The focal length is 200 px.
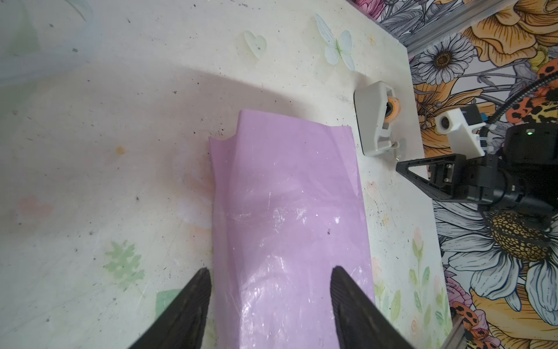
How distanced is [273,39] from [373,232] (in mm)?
334

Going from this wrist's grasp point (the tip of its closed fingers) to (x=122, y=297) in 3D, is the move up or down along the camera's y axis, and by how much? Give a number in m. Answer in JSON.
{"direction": "down", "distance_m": 0.041}

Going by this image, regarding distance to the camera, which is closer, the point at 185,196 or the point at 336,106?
the point at 185,196

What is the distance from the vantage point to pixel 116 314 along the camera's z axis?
0.15m

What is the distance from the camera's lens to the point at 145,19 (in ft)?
0.61

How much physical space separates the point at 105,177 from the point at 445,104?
75.8 centimetres

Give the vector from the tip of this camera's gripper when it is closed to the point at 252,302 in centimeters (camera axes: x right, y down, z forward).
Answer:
(-1.2, 2.9, 3.0)

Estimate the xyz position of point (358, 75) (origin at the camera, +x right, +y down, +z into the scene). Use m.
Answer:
(0.173, -0.173, 0.391)

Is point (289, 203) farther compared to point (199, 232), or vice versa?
point (199, 232)

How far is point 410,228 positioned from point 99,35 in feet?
1.86

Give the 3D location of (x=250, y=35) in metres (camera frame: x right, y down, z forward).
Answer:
(-0.027, -0.159, 0.253)

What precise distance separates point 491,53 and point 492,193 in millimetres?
436

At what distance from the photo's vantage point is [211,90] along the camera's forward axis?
0.21 meters

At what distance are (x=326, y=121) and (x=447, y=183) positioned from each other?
0.21m

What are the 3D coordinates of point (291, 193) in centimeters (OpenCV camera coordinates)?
(1.5, 1.8, 15.0)

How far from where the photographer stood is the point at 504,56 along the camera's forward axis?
46.5cm

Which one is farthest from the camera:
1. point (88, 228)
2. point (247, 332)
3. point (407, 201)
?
point (407, 201)

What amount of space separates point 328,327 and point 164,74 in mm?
253

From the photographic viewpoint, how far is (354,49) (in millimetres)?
398

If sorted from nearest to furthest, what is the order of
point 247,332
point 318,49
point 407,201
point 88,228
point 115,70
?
point 247,332, point 88,228, point 115,70, point 318,49, point 407,201

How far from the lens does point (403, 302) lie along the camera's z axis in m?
0.37

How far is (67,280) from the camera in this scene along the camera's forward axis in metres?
0.13

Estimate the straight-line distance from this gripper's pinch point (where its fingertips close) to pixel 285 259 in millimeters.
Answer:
49

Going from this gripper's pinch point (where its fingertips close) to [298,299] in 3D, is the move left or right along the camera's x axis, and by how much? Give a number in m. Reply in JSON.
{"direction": "right", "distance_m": 0.020}

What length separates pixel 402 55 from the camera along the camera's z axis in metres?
0.54

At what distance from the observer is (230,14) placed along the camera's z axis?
0.784 feet

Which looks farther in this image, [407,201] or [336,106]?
[407,201]
